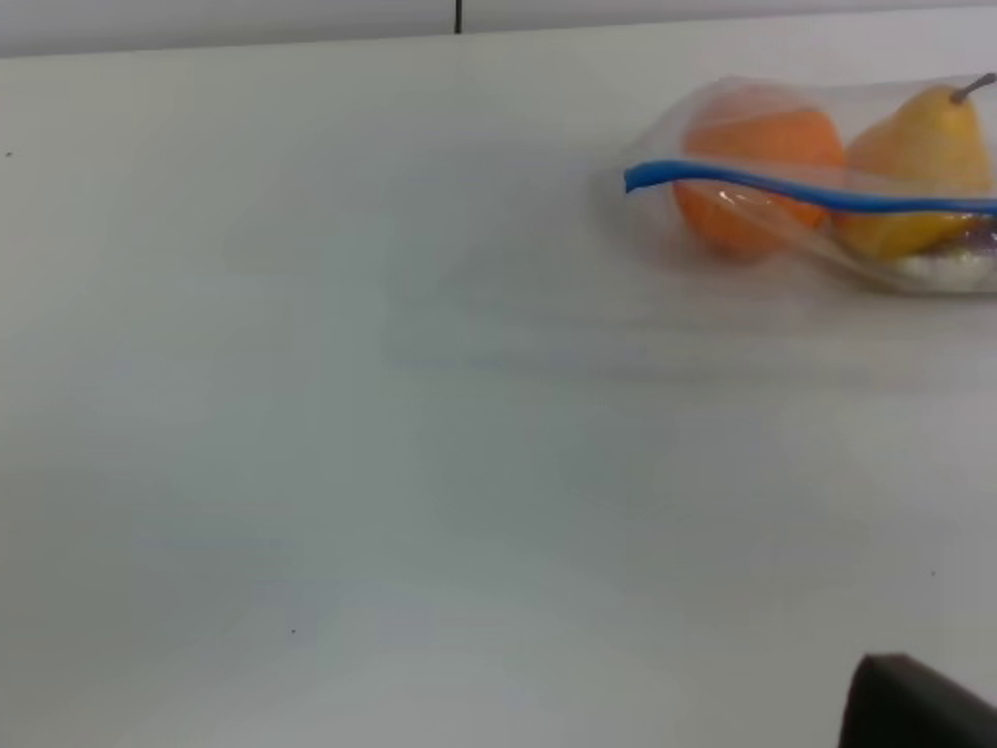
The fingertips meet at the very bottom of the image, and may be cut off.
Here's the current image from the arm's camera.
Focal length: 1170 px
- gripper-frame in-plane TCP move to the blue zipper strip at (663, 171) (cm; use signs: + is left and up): [-10, 0]
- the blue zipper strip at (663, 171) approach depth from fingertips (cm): 35
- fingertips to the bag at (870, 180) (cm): 39
